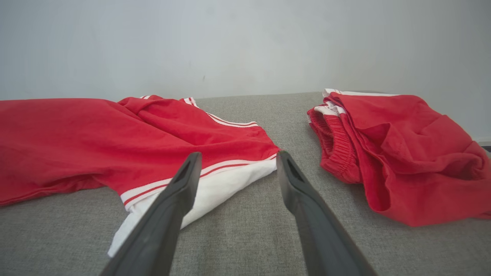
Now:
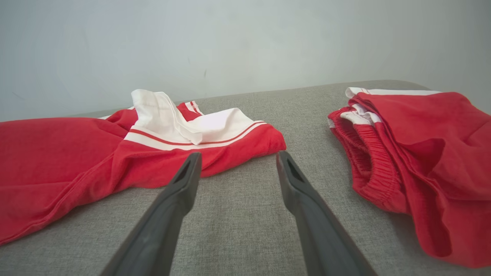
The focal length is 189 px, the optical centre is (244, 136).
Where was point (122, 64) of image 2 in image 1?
[128, 65]
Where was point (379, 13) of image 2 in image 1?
[362, 31]
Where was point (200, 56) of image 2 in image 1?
[201, 62]
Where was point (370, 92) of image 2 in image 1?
[342, 92]
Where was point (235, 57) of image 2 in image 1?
[232, 64]
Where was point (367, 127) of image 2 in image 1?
[334, 117]
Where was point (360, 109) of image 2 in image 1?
[331, 104]
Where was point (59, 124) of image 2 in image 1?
[75, 106]
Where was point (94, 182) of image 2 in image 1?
[103, 154]
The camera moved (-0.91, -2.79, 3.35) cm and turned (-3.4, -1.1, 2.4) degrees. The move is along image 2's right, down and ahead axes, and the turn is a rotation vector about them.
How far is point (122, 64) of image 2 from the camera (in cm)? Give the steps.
Match in image 1: (128, 65)
Lens distortion: small
Corrected for the turn = (128, 65) rotated by (3.4, 1.1, -2.4) degrees = (127, 58)
Parallax in y = 58 - 64 = -6 px, too small to triangulate
Estimated depth ≈ 46.2 cm
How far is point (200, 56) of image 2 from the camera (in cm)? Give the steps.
Match in image 1: (201, 62)
Lens distortion: small
Corrected for the turn = (201, 62) rotated by (3.4, 1.1, -2.4) degrees = (200, 51)
Parallax in y = 51 - 56 = -5 px, too small to triangulate
Estimated depth ≈ 45.6 cm
